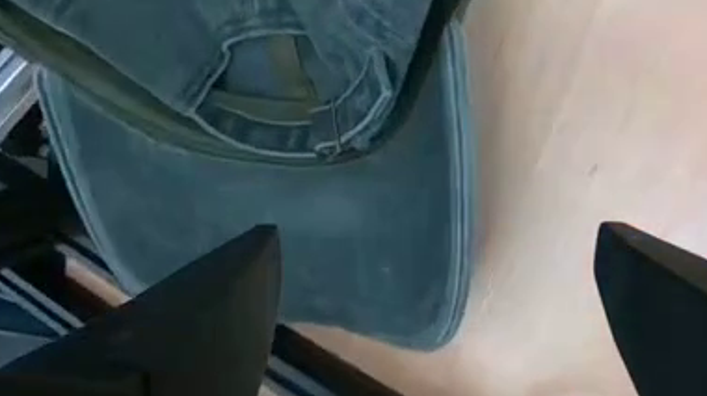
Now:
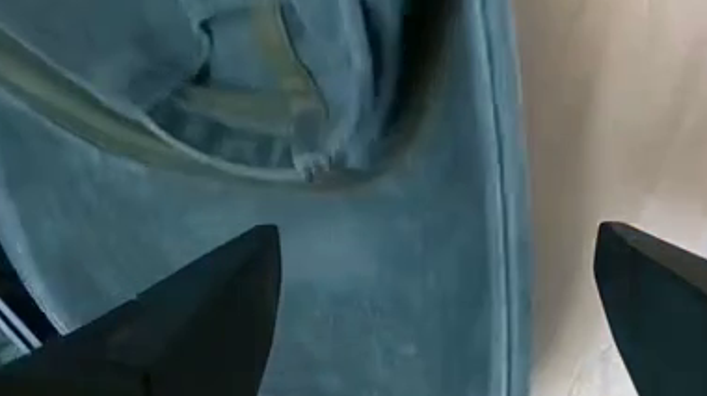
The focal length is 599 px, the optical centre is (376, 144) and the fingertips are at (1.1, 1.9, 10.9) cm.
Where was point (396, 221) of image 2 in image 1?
[382, 182]
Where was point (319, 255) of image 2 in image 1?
[318, 211]
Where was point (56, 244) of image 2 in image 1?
[116, 208]
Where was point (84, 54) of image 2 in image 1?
[153, 71]
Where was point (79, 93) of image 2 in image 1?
[146, 95]
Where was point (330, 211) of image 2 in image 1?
[330, 178]
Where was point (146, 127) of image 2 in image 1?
[196, 123]
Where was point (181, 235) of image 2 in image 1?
[213, 199]
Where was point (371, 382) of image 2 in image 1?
[354, 297]
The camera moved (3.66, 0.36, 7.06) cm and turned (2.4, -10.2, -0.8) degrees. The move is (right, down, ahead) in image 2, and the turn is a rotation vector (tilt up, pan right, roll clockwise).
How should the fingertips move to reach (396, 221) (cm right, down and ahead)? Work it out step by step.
Same point in image 1: (382, 182)
Lens distortion: small
With the camera's turn undone = (382, 182) rotated by (-2.4, 10.2, 0.8) degrees = (489, 209)
Disparity in x = 489 - 396 = 93 px
Pixels from centre = 489 - 376 = 113 px
Depth = (focal length * move right - pixels from centre * move ahead) / disparity = (599 * 3.66 - 113 * 7.06) / 93 = (2192.34 - 797.78) / 93 = 1394.56 / 93 = 15.0 cm
Right of the camera = (x - centre x) * depth / focal length = (396 - 376) * 15.0 / 599 = 0.5 cm
Down from the camera = (y - centre y) * depth / focal length = (221 - 144) * 15.0 / 599 = 1.9 cm
Offset = (right, down, depth) - fingertips = (0.5, 1.9, 15.0) - (1.1, 1.9, 10.9) = (-0.6, 0.0, 4.1) cm
If I closed now, would that point be between the fingertips? no
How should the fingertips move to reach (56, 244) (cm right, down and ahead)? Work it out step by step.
Same point in image 1: (116, 208)
Lens distortion: small
With the camera's turn undone = (116, 208) rotated by (-2.4, 10.2, 0.8) degrees = (233, 226)
Disparity in x = 233 - 56 = 177 px
Pixels from centre = 233 - 376 = -143 px
Depth = (focal length * move right - pixels from centre * move ahead) / disparity = (599 * 3.66 - (-143) * 7.06) / 177 = (2192.34 - (-1009.58)) / 177 = 3201.92 / 177 = 18.1 cm
Right of the camera: about -9.8 cm
Down from the camera: about 3.1 cm
Offset = (right, down, depth) - fingertips = (-9.8, 3.1, 18.1) - (1.1, 1.9, 10.9) = (-10.9, 1.2, 7.2) cm
If I closed now, would that point be between the fingertips? no
